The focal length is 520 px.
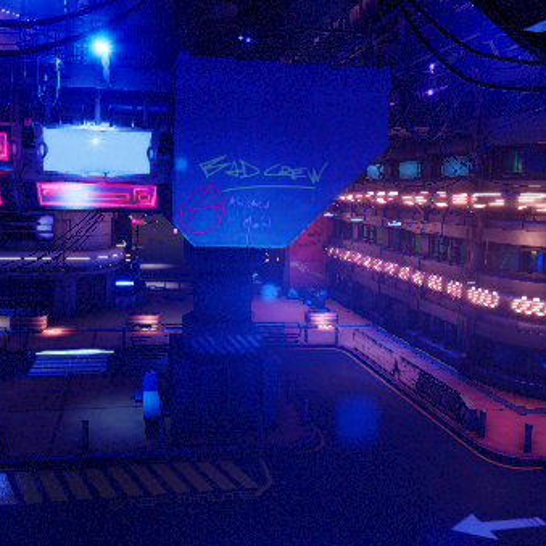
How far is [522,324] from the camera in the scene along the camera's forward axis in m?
25.9

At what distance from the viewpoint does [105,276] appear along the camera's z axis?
38.4 metres

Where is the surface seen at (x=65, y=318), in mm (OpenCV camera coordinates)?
(-14681, 3023, 35245)

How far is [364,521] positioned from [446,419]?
27.3ft

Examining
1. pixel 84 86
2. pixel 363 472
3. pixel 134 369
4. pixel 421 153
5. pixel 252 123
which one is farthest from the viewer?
pixel 421 153

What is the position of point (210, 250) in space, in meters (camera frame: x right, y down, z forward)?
(-2.46, -0.94, 19.34)

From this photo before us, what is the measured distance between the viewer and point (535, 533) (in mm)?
16245

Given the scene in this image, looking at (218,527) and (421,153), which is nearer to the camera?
(218,527)

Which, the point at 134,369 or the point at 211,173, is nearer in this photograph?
the point at 211,173

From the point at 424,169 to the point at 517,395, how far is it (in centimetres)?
1361

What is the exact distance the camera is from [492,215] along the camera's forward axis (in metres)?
26.4

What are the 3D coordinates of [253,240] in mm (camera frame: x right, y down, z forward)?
(-726, -1156, 17124)

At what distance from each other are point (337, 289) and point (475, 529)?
30.7 metres

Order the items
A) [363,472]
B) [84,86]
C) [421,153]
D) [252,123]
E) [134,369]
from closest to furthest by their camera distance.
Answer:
[84,86], [252,123], [363,472], [134,369], [421,153]

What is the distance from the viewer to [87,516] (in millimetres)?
15076

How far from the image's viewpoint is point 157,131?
50.5 ft

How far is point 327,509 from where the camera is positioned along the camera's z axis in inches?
648

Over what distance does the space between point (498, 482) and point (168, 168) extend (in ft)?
49.4

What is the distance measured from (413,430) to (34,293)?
86.9ft

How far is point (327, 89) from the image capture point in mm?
16936

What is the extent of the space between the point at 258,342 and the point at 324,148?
812 centimetres

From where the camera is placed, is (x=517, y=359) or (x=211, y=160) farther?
(x=517, y=359)

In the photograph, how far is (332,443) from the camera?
67.4ft
